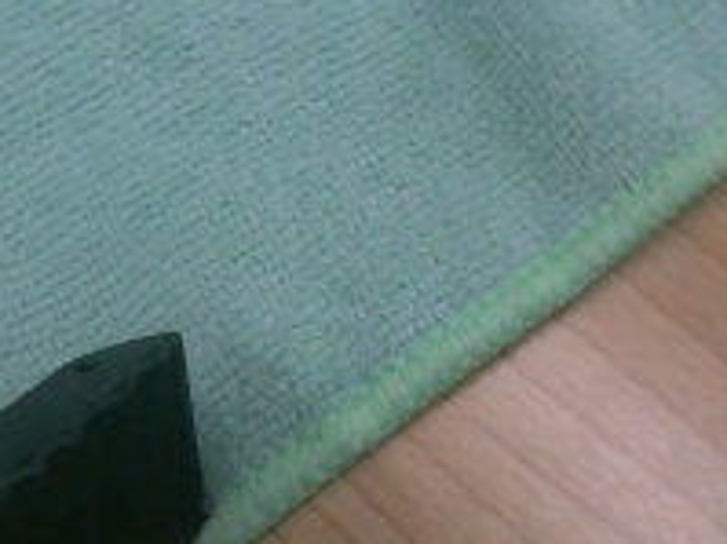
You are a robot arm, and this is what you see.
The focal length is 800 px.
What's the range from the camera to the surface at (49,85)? 12.8 cm
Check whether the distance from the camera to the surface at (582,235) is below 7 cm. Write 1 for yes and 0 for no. 0
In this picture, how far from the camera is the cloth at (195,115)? 12.3 cm
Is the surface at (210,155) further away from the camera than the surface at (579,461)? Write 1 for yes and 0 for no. 1
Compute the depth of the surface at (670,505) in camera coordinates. 9.2 cm
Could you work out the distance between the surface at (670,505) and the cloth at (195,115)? 8.6 cm
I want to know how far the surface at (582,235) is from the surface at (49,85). 8.1 cm
